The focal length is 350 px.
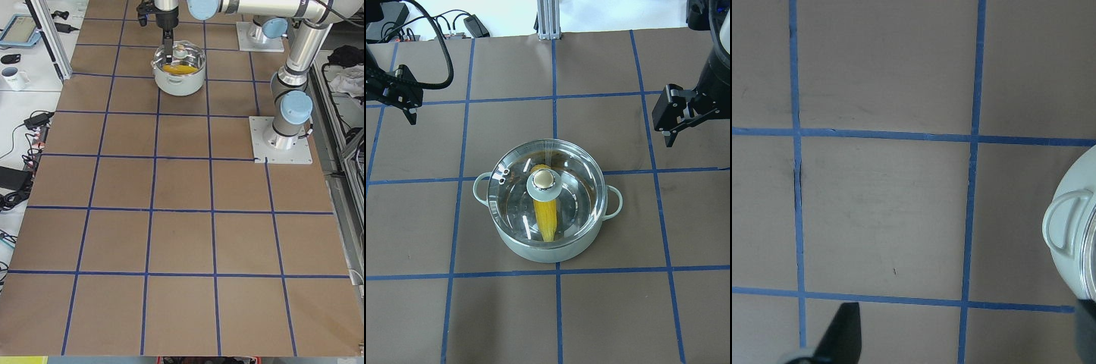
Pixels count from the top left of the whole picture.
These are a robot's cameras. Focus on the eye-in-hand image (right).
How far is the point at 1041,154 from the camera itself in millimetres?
453

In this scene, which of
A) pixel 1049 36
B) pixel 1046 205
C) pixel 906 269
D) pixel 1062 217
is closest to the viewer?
pixel 1062 217

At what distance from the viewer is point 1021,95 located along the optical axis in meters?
0.443

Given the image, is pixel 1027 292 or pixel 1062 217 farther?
pixel 1027 292

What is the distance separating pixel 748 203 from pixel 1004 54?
40.2cm

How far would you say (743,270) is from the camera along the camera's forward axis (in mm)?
530

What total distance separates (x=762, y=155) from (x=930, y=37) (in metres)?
0.277

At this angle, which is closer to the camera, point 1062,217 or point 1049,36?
point 1062,217

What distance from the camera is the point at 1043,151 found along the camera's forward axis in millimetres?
451

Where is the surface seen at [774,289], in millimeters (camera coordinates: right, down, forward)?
(-205, 159, 530)

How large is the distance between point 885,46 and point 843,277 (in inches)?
12.76

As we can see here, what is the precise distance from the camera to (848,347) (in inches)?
5.08

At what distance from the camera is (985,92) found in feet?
1.468

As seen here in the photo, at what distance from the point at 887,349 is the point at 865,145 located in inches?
11.97

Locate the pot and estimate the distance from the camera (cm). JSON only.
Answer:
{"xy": [1071, 196], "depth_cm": 34.1}

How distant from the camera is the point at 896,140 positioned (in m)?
0.471

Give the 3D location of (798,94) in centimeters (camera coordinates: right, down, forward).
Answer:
(-15.1, -11.6, 47.6)

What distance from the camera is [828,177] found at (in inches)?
19.32
